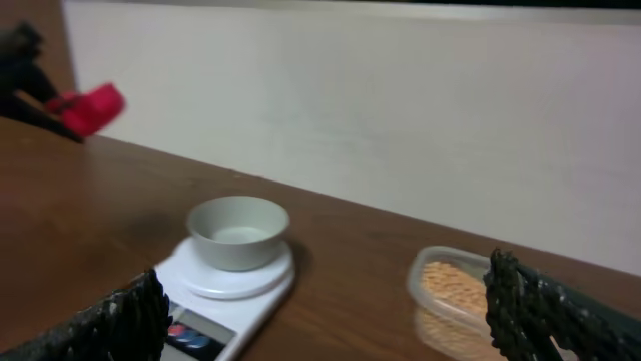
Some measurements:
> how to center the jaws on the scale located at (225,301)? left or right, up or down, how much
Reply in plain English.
To line the gripper up with the scale, it should move 10.0 centimeters left and 19.4 centimeters down.
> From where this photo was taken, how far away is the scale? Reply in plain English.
The distance from the camera to the scale is 34.9 centimeters.
